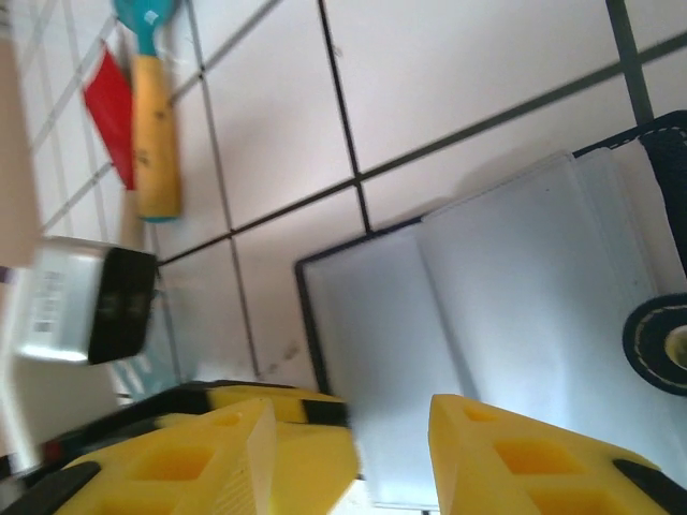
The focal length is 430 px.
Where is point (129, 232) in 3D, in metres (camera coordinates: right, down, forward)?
(-0.143, -0.020, 0.282)

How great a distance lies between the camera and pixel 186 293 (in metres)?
0.288

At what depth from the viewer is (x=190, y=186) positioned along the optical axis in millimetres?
273

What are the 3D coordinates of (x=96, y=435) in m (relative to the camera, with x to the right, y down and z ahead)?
(-0.080, 0.056, 0.136)

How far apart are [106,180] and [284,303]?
0.250 meters

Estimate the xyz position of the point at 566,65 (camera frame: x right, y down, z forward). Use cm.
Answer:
(6.5, -5.8, 12.3)

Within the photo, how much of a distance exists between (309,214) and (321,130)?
0.126ft

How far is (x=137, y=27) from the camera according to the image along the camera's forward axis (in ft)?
0.845

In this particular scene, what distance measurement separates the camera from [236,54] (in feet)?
0.749

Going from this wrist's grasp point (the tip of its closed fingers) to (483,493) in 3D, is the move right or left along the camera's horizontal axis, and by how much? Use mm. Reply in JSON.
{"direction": "right", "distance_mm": 18}

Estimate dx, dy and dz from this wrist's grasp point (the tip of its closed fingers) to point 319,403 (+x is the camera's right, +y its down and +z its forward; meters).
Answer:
(-0.012, 0.024, 0.080)

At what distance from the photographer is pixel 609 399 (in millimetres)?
119

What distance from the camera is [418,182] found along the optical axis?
160mm

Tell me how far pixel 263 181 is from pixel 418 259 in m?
0.102

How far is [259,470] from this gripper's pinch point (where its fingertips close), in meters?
0.023

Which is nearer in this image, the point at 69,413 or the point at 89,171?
the point at 69,413

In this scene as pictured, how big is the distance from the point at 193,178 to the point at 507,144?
19.9 cm

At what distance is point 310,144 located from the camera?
0.645ft

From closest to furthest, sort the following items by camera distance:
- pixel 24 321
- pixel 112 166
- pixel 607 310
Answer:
pixel 607 310 < pixel 24 321 < pixel 112 166

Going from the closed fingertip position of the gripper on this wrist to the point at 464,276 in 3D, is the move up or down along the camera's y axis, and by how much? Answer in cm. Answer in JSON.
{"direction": "up", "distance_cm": 2.9}

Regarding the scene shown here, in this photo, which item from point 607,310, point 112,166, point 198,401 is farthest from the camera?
point 112,166

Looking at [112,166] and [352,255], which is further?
[112,166]

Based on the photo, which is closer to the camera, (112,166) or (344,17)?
(344,17)

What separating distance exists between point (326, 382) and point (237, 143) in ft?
0.451

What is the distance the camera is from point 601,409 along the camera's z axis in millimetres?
120

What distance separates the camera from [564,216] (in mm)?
125

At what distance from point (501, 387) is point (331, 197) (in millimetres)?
104
